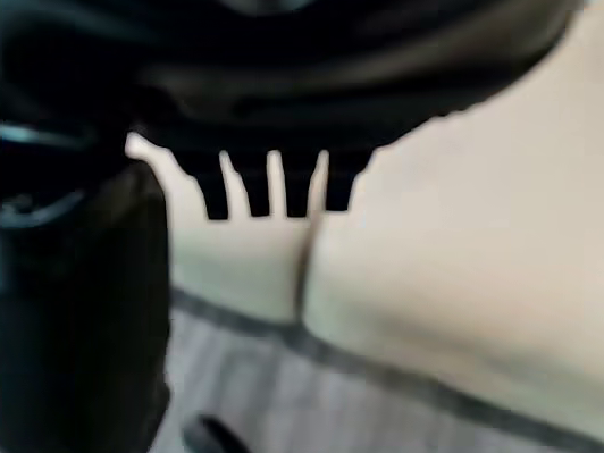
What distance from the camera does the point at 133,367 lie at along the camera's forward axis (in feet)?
0.252

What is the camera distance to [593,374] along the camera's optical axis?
256mm

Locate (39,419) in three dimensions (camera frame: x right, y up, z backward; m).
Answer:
(-0.052, -0.038, -0.067)

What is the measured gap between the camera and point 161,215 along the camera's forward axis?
0.074 meters

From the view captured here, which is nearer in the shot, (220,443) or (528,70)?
(528,70)

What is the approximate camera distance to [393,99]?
6.1 centimetres

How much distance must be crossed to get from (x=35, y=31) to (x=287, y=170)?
67 mm

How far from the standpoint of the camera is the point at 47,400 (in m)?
0.065

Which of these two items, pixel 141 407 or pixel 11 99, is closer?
pixel 11 99

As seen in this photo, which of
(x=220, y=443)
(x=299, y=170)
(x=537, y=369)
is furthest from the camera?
(x=220, y=443)

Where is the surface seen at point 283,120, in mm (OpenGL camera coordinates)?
(-4, 21, -67)

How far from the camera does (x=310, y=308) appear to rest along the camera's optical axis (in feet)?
1.274

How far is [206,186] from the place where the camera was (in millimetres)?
116

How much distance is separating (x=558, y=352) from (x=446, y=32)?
0.287 m

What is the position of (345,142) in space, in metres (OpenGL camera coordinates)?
(0.010, 0.019, -0.075)

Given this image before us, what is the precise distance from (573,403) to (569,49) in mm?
339

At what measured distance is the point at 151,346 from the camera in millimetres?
81

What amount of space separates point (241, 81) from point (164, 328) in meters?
0.063

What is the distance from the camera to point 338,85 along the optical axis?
0.057m

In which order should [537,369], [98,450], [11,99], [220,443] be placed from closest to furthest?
1. [11,99]
2. [98,450]
3. [537,369]
4. [220,443]

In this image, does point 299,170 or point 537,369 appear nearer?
point 299,170

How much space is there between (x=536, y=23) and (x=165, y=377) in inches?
4.46
